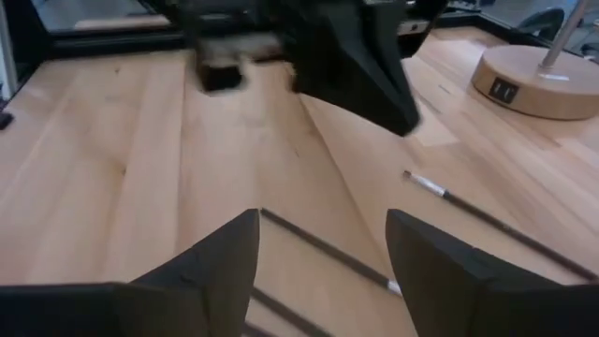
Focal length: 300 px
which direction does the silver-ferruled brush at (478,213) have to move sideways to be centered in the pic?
Left.

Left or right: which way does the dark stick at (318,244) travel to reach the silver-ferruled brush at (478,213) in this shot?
Right.

